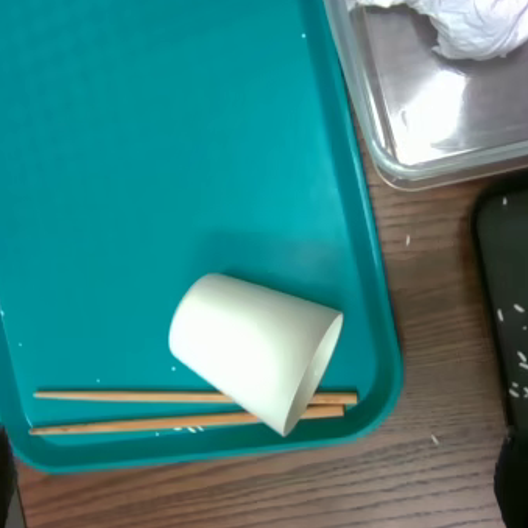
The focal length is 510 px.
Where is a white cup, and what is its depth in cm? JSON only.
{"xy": [254, 337], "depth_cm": 26.8}
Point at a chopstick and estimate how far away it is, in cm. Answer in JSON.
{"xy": [316, 411], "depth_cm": 32.3}
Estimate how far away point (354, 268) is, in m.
0.315
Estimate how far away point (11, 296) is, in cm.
38.7
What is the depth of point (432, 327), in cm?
30.7
